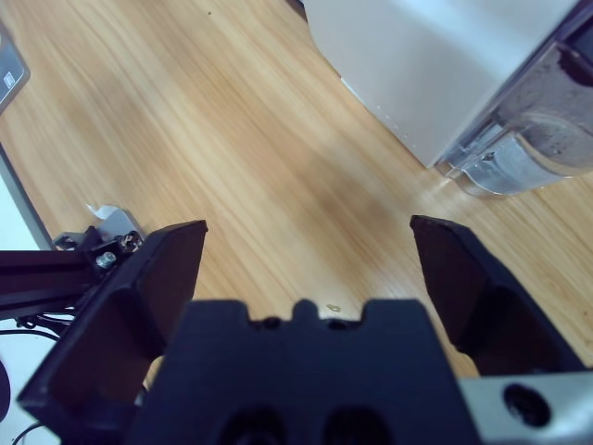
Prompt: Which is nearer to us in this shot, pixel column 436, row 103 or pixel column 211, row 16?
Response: pixel column 436, row 103

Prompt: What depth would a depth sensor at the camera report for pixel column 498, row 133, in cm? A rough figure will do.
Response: 16

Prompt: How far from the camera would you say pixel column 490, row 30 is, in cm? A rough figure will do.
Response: 11

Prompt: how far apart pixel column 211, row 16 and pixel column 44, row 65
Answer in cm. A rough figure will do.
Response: 25

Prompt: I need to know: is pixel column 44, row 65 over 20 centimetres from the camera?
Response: yes

